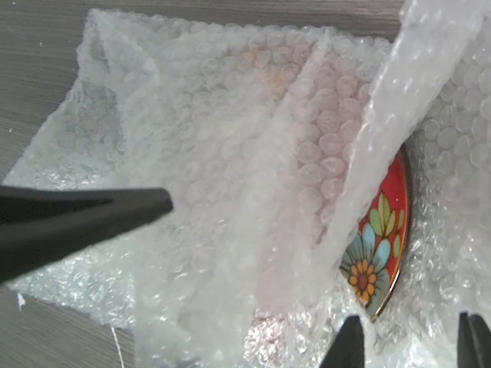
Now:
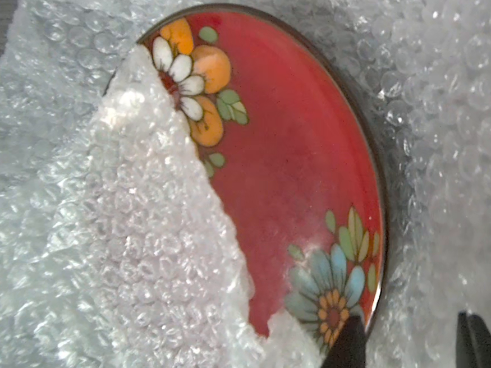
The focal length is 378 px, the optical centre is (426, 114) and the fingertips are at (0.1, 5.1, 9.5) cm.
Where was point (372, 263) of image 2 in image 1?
[397, 235]
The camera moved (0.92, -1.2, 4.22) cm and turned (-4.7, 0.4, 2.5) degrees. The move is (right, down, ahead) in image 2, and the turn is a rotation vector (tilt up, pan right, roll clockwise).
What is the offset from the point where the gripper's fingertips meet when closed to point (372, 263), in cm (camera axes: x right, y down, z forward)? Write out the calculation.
Match in image 1: (397, 235)
Lens distortion: small
With the camera's turn undone = (397, 235) rotated by (4.7, -0.4, -2.5) degrees = (400, 203)
Disparity in y = 203 - 263 = -60 px
Pixels from centre = 203 - 114 = 89 px
Depth = (focal length * move down - pixels from centre * move ahead) / disparity = (378 * (-1.2) - 89 * 4.22) / (-60) = (-453.6 - 375.58) / (-60) = -829.18 / (-60) = 13.8 cm
Right of the camera: about -2.0 cm
Down from the camera: about 5.1 cm
Offset = (right, down, depth) - fingertips = (-2.0, 5.1, 13.8) - (0.1, 5.1, 9.5) = (-2.1, 0.0, 4.3) cm
Would the fingertips close on that exact spot? no
